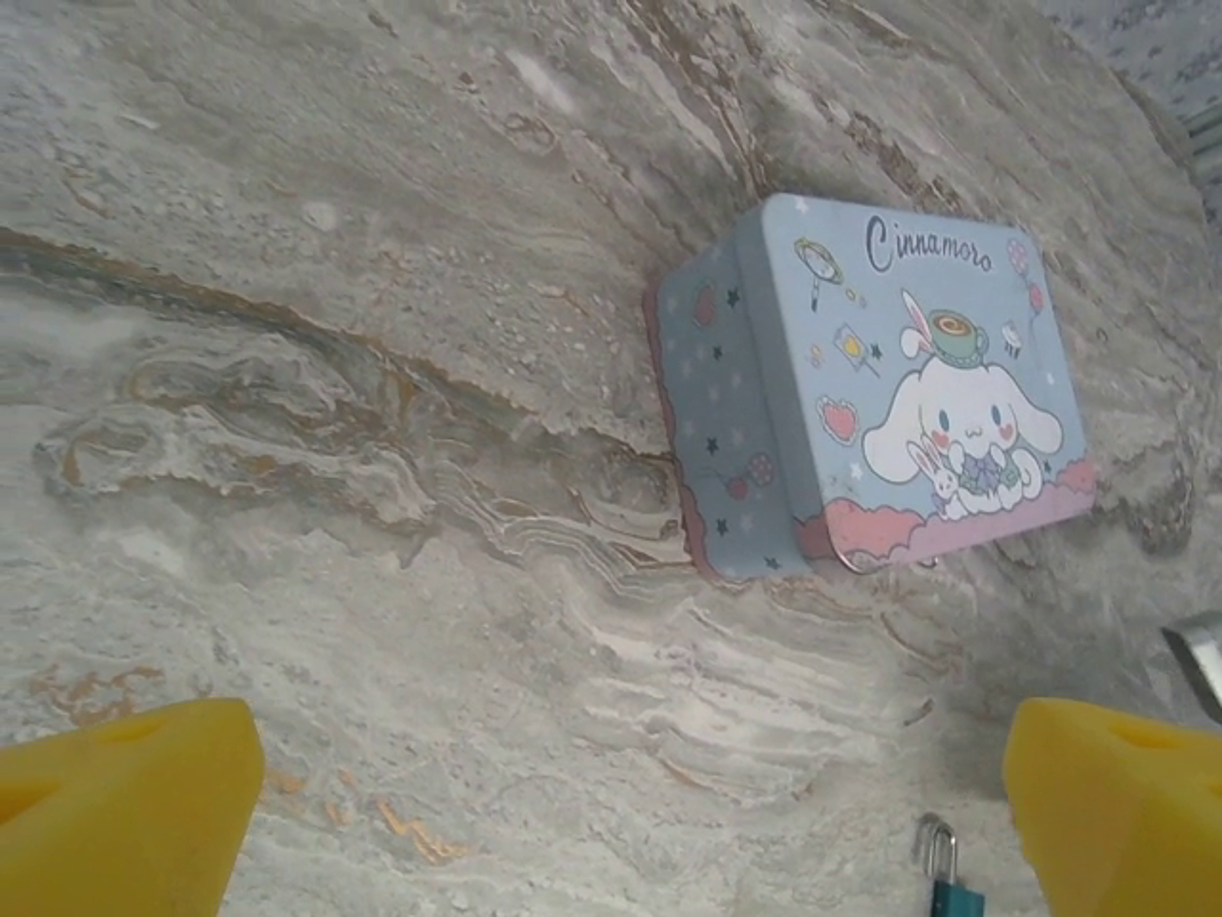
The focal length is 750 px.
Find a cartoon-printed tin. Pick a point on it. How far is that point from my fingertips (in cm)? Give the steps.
Where the fingertips would meet: pixel (630, 741), depth ≈ 9.3 cm
Cartoon-printed tin: pixel (871, 409), depth ≈ 25.2 cm
Forward = object depth - fingertip depth = 25.2 - 9.3 = 15.9 cm
Right of the fingertips ≈ 8.3 cm
Down from the fingertips ≈ -5.2 cm
Total distance = sqrt(forward^2 + right^2 + down^2) = sqrt(15.9^2 + 8.3^2 + (-5.2)^2) = 18.7 cm
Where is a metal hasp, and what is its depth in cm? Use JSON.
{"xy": [1190, 648], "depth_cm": 29.5}
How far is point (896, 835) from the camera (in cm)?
32.3
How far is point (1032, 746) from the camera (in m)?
0.09
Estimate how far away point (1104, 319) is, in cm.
52.8
